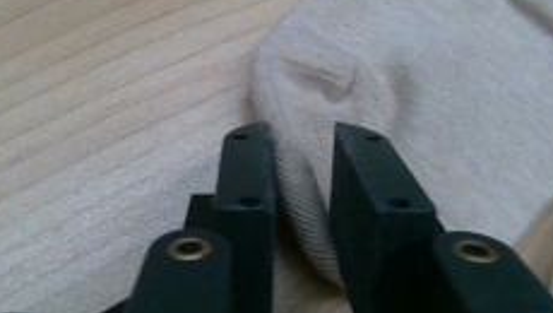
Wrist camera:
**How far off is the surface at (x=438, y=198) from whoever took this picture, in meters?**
Roughly 0.105 meters.

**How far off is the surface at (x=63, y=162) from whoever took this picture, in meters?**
Roughly 0.115 meters.

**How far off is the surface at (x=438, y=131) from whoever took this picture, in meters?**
Roughly 0.116 meters.

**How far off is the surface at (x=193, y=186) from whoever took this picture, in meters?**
Roughly 0.117 meters.

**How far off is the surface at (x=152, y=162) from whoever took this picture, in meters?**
Roughly 0.118 meters.

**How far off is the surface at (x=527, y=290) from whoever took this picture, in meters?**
Roughly 0.064 meters.

